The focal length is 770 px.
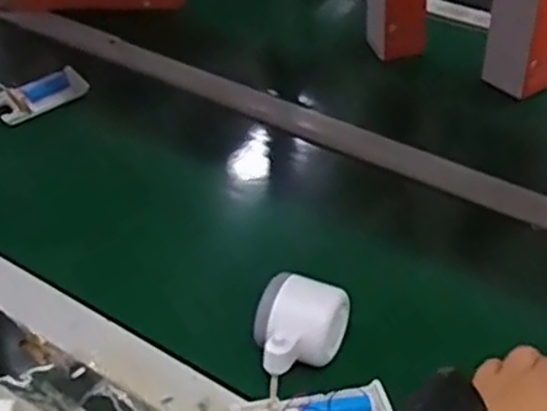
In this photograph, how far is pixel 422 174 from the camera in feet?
2.513

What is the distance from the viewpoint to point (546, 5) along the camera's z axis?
798mm

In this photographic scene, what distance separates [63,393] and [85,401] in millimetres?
16

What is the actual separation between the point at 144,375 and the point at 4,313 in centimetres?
12.4

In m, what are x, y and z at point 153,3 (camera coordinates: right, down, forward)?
(-0.161, -0.273, 1.069)

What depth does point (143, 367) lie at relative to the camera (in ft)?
1.870

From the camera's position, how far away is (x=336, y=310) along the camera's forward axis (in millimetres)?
543

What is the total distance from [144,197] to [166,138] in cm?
10.7

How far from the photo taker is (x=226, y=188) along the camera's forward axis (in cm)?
122.3

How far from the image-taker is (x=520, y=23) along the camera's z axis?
0.811 meters

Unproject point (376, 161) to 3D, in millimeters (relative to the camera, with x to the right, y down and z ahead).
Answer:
(107, -45, 788)

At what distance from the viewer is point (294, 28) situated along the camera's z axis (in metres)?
1.052

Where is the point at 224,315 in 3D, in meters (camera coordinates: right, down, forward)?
(-0.083, 0.190, 1.340)

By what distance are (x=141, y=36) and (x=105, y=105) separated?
149 millimetres

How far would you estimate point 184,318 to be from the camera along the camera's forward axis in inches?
51.99

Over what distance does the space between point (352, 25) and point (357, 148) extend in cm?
29.2

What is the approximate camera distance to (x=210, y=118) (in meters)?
1.136

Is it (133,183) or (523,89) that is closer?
(523,89)

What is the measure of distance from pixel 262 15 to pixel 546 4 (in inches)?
16.87
